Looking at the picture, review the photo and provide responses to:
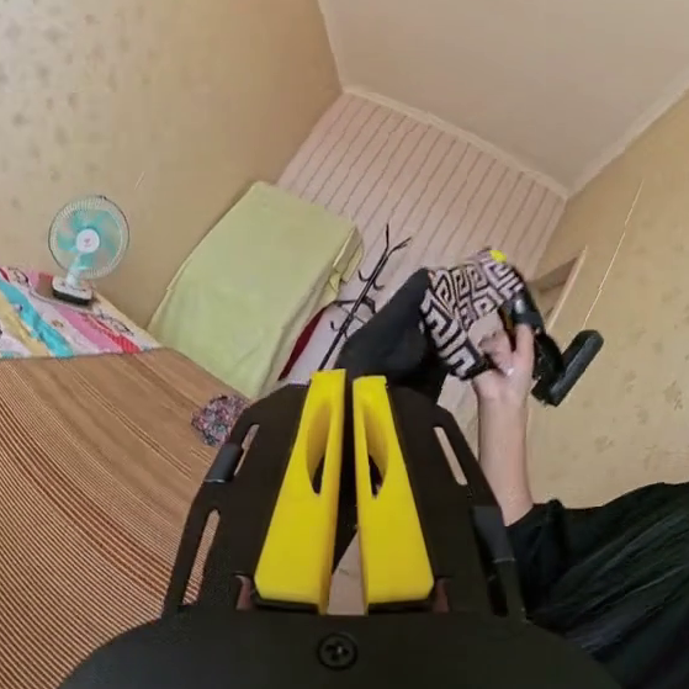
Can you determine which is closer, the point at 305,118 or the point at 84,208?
the point at 84,208

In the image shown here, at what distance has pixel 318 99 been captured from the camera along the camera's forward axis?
260.2 centimetres

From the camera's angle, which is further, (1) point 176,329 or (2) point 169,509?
(1) point 176,329

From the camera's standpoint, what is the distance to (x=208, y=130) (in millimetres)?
1871

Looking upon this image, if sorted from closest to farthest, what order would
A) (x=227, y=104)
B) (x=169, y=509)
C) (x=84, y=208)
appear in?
(x=169, y=509) < (x=84, y=208) < (x=227, y=104)

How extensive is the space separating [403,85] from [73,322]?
2937 mm

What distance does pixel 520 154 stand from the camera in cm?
249.5

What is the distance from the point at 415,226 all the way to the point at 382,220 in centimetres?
26.6

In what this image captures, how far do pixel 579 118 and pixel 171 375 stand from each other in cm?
284.9

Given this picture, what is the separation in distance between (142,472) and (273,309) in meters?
1.712

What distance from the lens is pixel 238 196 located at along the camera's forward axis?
248.0 cm

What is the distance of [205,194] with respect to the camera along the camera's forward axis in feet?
7.117

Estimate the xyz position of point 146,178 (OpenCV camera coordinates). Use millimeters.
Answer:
(-1120, -959, 1683)

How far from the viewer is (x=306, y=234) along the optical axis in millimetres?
2394

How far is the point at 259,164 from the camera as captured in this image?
2.478 metres

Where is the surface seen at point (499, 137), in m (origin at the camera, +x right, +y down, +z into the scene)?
(1.268, -1.757, 2.467)

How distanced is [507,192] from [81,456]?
3.138 m

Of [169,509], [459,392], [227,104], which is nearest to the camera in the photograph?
[169,509]

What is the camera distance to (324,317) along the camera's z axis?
104.02 inches

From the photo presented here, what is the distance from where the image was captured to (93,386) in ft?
2.831

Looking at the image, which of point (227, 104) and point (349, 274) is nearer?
point (227, 104)

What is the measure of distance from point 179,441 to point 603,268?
1902 mm

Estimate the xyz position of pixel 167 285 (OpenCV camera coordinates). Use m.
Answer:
(-1.260, -0.438, 2.292)
